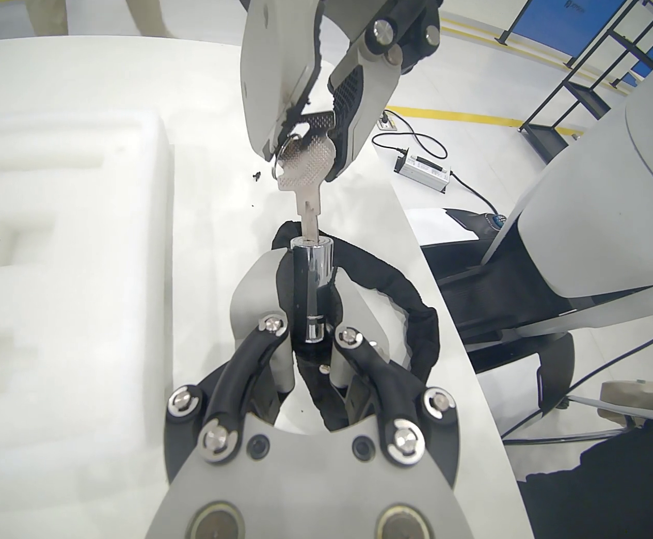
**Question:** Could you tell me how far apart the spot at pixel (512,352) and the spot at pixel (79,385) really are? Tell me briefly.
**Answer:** The distance from the spot at pixel (512,352) to the spot at pixel (79,385) is 74.4cm.

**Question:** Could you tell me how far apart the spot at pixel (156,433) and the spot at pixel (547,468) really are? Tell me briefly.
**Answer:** The distance from the spot at pixel (156,433) to the spot at pixel (547,468) is 122.4cm.

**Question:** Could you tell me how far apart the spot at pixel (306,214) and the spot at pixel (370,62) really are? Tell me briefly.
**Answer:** The distance from the spot at pixel (306,214) to the spot at pixel (370,62) is 6.0cm.

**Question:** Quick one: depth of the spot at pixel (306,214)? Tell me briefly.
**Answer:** In this image, the depth of the spot at pixel (306,214) is roughly 10.6cm.

